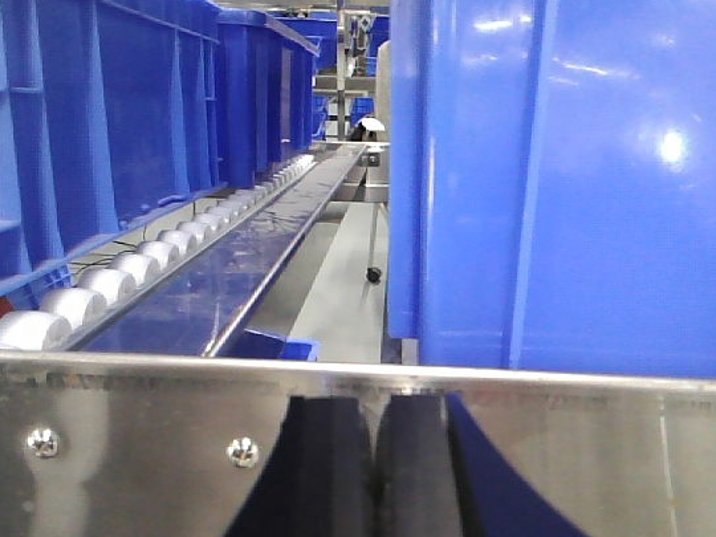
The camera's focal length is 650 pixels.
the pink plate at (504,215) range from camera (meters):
Not in view.
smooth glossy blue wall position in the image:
(596,163)
